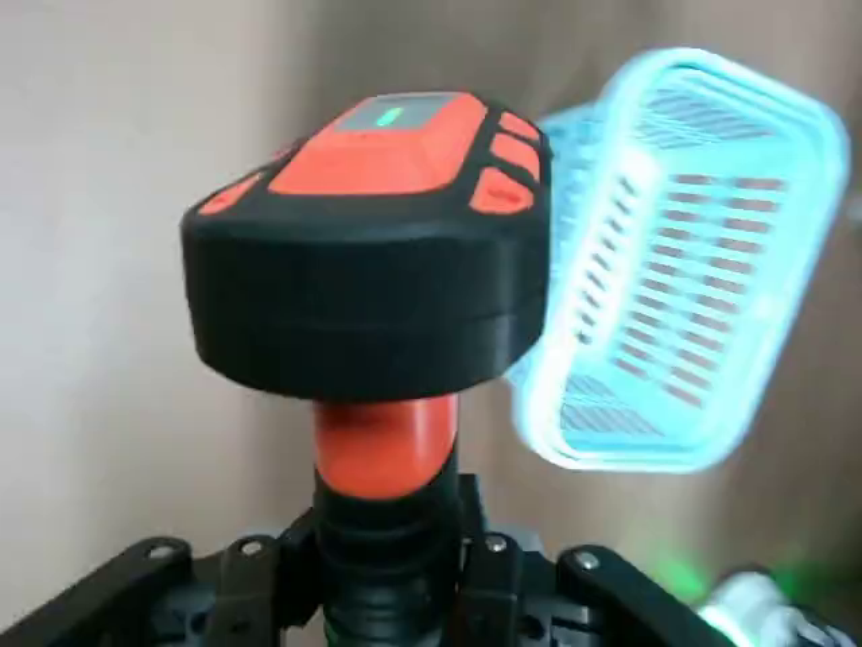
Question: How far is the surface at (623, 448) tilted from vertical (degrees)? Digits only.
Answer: 11

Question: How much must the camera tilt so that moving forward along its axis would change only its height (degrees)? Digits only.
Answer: 22

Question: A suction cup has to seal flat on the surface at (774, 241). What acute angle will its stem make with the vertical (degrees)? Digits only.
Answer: 80

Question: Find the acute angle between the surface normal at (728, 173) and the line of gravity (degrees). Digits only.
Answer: 71

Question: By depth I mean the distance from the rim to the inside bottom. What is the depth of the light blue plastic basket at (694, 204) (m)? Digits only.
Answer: 0.158

